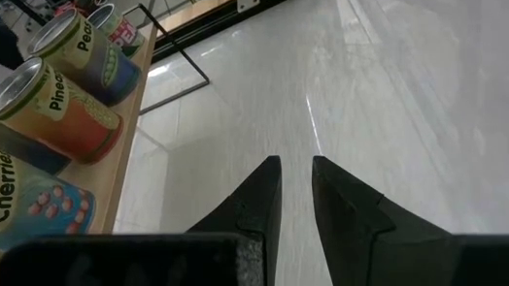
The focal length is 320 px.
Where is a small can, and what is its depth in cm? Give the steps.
Location: (37, 102)
Edges: (38, 139), (76, 86)
Apparent size = √((76 - 38)² + (139 - 86)²) = 65 px
Physical size ≈ 5.9 cm
Distance from the camera = focal length · physical size / apparent size = 320 · 5.9 / 65 = 29.0 cm
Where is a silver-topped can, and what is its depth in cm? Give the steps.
Location: (106, 18)
Edges: (97, 8), (137, 49)
Apparent size = √((137 - 97)² + (49 - 8)²) = 57 px
Physical size ≈ 7.5 cm
Distance from the camera = focal length · physical size / apparent size = 320 · 7.5 / 57 = 42.1 cm
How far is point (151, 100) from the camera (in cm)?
62.4
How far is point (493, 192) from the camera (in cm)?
28.3
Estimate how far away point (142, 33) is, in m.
0.464
